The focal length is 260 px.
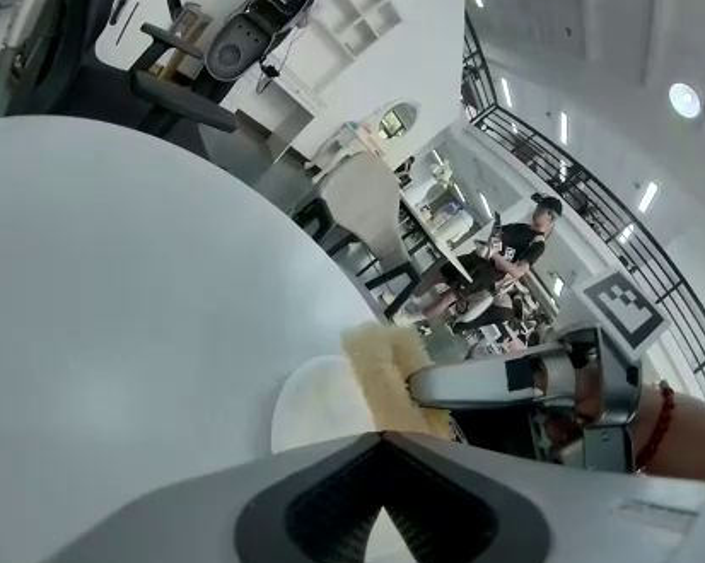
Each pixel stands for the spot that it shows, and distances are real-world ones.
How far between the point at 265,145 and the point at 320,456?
2.981 m

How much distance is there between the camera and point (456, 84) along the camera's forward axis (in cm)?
278.4

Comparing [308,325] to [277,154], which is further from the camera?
[277,154]

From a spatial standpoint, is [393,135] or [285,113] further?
[393,135]

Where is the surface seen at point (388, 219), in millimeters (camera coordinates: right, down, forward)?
(131, -234, 951)

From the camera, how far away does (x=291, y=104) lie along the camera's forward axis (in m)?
2.379

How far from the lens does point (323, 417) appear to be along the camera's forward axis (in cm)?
17.5

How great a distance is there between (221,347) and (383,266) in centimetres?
87.9

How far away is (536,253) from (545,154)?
161.61 inches

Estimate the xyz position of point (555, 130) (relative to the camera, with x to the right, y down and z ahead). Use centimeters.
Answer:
(403.1, -323.7, 403.8)

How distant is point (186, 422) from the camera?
0.114m

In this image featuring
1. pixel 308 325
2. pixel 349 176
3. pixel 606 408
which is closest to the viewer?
pixel 606 408

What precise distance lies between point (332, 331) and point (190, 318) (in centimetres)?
13.2

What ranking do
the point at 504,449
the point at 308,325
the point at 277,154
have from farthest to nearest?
1. the point at 277,154
2. the point at 308,325
3. the point at 504,449

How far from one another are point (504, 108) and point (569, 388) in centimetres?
660.6

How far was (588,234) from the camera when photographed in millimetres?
3219

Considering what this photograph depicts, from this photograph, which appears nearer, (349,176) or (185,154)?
(185,154)

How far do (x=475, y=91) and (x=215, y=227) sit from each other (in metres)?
6.212

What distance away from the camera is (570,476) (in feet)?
0.158

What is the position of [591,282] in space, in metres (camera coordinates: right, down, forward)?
(0.172, -0.004, 0.144)

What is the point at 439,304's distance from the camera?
2.055 meters

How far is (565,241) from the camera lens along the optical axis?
3468mm

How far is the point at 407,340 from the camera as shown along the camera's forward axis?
0.587 ft
